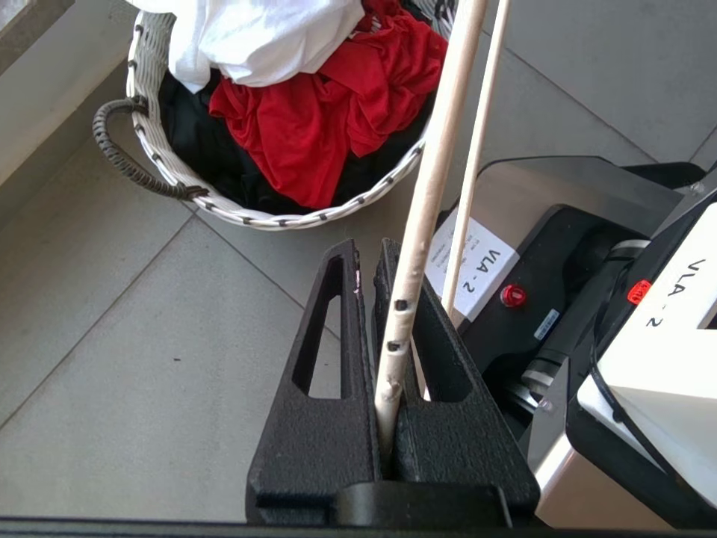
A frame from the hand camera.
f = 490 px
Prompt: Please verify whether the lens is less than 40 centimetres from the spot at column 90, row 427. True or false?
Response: False

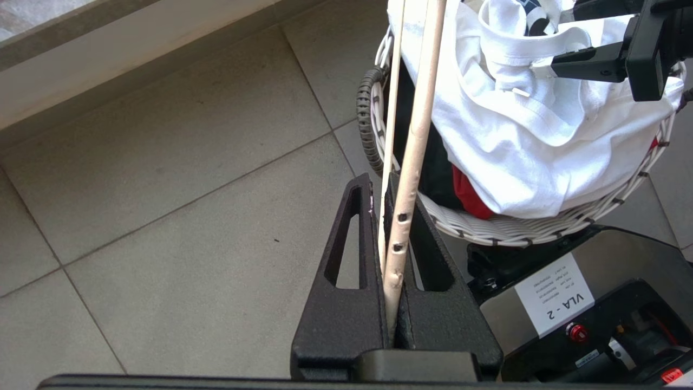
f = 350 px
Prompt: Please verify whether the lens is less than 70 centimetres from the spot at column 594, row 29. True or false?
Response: True

